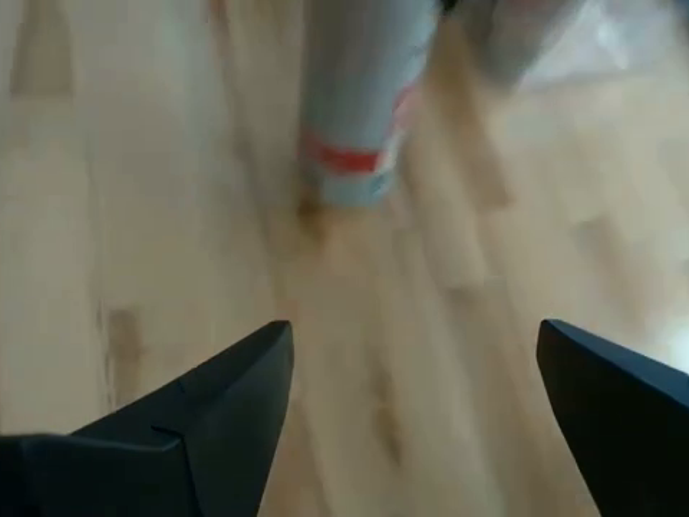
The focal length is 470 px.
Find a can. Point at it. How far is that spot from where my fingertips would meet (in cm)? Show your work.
Where the fingertips would meet: pixel (423, 337), depth ~ 10.9 cm
Can: pixel (366, 35), depth ~ 18.9 cm
Ahead = object depth - fingertip depth = 18.9 - 10.9 = 8.0 cm
Right of the fingertips ~ -1.5 cm
Down from the fingertips ~ -10.9 cm
Distance = sqrt(ahead**2 + right**2 + down**2) = sqrt(8.0**2 + (-1.5)**2 + (-10.9)**2) = 13.6 cm
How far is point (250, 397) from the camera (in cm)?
7.8
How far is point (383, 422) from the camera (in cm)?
24.9
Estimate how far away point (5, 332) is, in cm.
21.1
